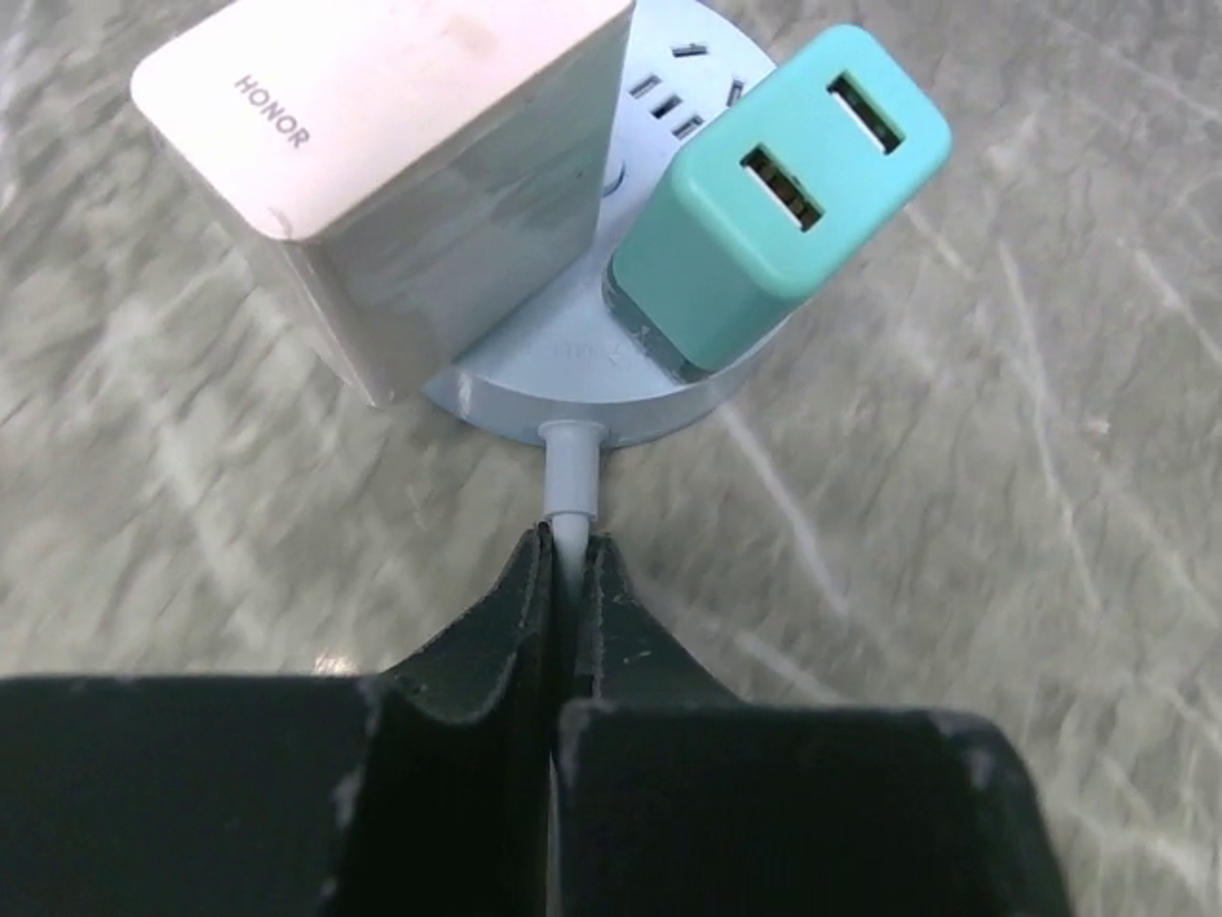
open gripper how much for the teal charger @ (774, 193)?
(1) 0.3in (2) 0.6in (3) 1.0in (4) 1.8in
(3)

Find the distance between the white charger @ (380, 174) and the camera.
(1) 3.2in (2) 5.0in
(1)

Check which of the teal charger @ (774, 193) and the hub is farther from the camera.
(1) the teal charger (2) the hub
(2)

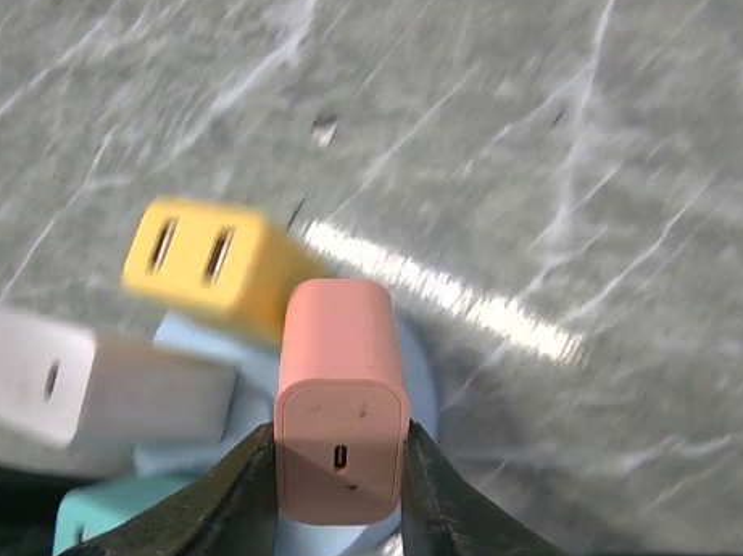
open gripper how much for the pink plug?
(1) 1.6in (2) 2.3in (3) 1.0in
(3)

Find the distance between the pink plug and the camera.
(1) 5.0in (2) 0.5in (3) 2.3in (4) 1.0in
(1)

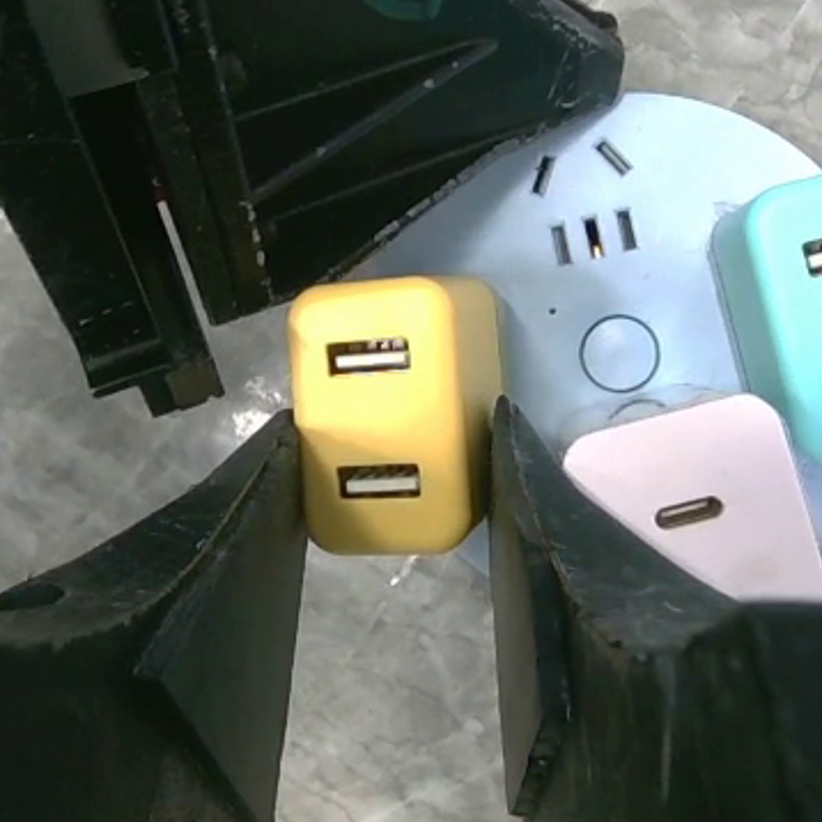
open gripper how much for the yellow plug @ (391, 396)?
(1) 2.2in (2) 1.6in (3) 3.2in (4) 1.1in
(4)

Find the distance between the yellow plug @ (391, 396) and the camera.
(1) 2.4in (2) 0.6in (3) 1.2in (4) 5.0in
(4)

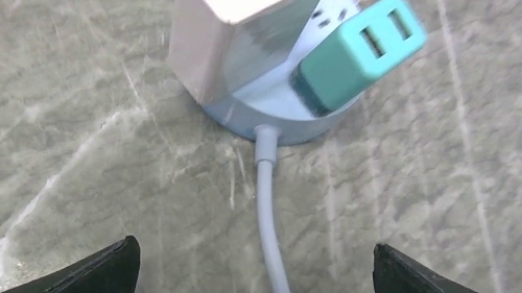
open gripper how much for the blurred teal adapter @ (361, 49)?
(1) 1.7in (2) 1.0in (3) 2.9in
(2)

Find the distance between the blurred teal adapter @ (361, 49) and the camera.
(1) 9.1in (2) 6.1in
(2)

